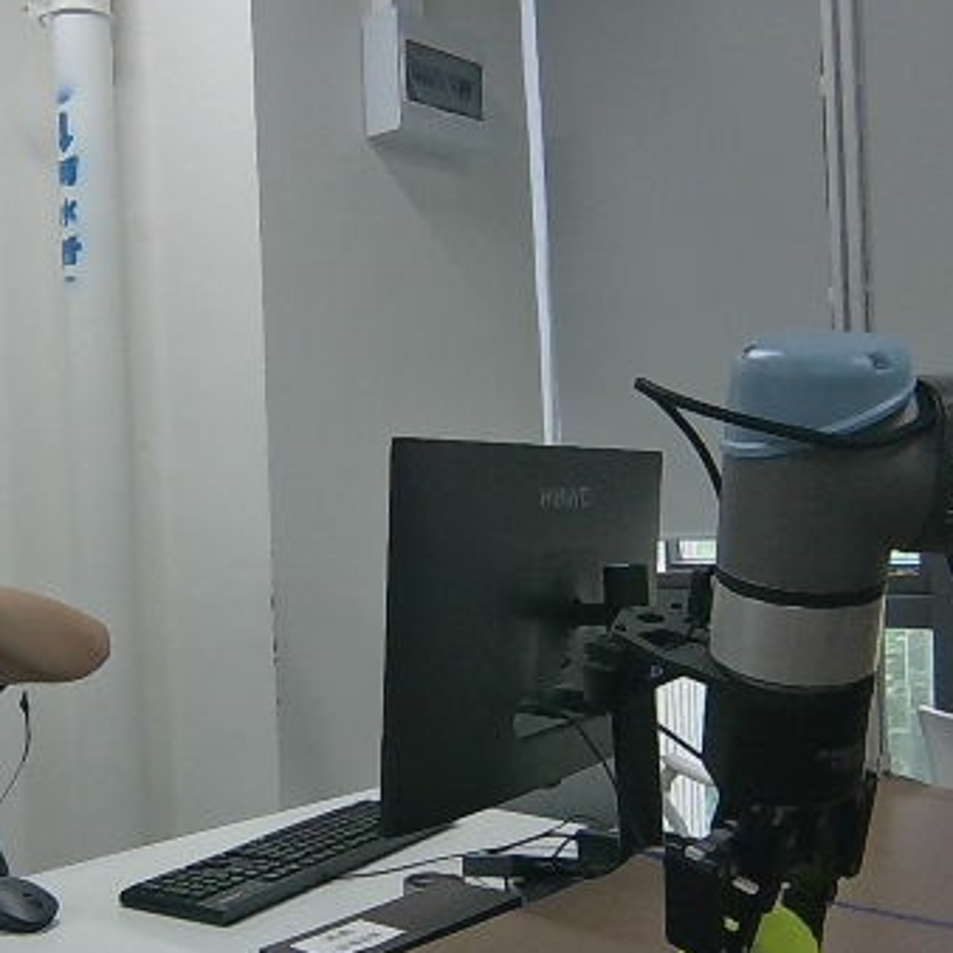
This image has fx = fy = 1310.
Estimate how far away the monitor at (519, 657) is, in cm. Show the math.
Physical size ≈ 31.9 cm
Edge pixels: (515, 800), (526, 445)
Size in pixels = √((526 − 515)² + (800 − 445)²) = 355 px
Depth = focal length × physical size ÷ size in pixels = 1310 × 31.9 ÷ 355 = 117.7 cm
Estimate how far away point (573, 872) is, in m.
1.21
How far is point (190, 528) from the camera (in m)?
2.61
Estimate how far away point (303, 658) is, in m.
2.52
